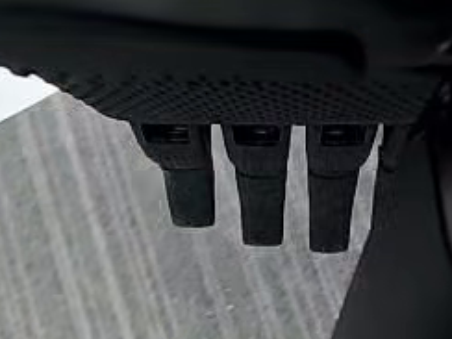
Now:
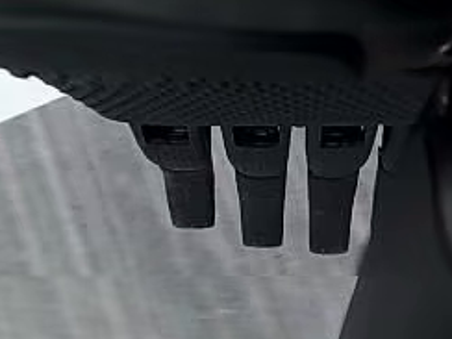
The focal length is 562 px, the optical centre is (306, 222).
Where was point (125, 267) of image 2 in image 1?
[134, 264]
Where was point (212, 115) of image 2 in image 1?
on the gripper
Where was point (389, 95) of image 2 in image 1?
on the gripper
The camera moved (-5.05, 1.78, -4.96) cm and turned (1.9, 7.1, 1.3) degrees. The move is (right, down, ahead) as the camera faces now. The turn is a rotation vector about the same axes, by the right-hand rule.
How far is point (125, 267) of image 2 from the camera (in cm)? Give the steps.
Match in image 1: (134, 264)
Lens distortion: small
Without the rotation = (134, 264) rotated by (-1.9, -7.1, -1.3) degrees = (55, 290)
Disparity in x = 55 - 125 = -70 px
Pixels from centre = 55 - 306 = -251 px
Depth = (focal length * move right - pixels from centre * move ahead) / disparity = (562 * (-5.05) - (-251) * (-4.96)) / (-70) = (-2838.1 - 1244.96) / (-70) = -4083.06 / (-70) = 58.3 cm
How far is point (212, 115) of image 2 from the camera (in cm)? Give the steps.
Match in image 1: it moves with the camera, so can't triangulate
Depth by eye: about 8.4 cm
